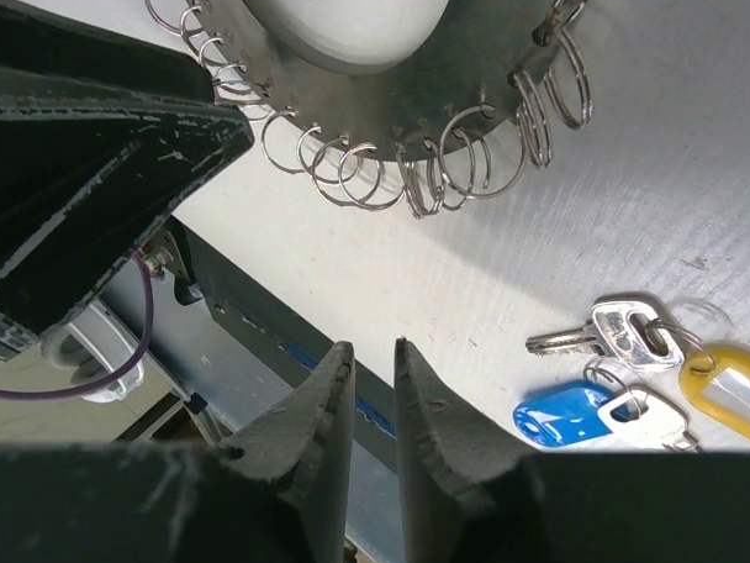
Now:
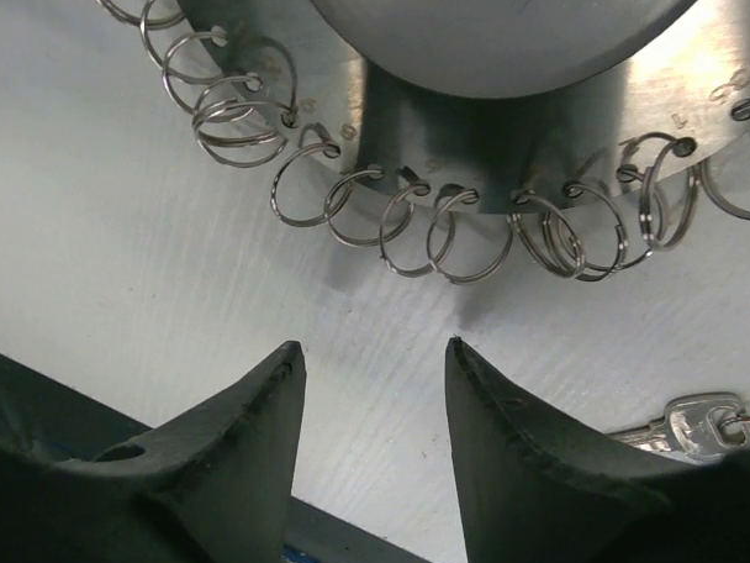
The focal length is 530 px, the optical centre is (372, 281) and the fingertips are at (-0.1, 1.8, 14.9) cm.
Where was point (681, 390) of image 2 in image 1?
[602, 290]
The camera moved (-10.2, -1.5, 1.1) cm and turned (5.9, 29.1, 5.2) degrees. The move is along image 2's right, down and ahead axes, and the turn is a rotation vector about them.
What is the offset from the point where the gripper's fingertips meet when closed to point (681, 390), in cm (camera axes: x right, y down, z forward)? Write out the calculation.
Match in image 1: (602, 290)
Lens distortion: small
With the camera's turn undone = (602, 290) rotated by (-5.9, -29.1, -5.2) degrees = (323, 336)
Parallax in x = 323 - 681 = -358 px
Pixels from centre = 323 - 372 = -49 px
Depth = (focal length * move right - pixels from centre * move ahead) / parallax = (530 * (-10.2) - (-49) * 1.1) / (-358) = (-5406 - (-53.9)) / (-358) = -5352.1 / (-358) = 15.0 cm
Right of the camera ~ 8.9 cm
Down from the camera ~ 3.2 cm
From the fingertips = (right, down, depth) - fingertips = (8.9, 3.2, 15.0) - (-0.1, 1.8, 14.9) = (9.0, 1.4, 0.1) cm
Would the fingertips close on that exact spot? no
